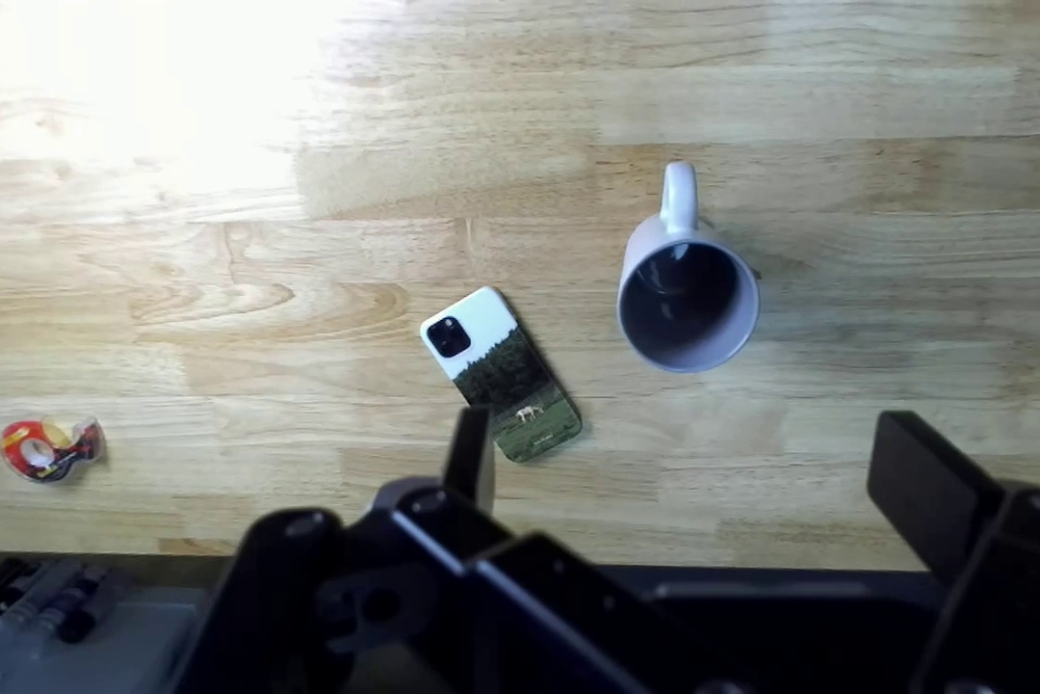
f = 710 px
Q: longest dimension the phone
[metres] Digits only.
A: 0.148
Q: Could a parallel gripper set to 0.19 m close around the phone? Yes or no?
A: Yes.
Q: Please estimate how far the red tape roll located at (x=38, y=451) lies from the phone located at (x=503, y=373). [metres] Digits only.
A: 0.433
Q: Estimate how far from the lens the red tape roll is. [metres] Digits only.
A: 0.637
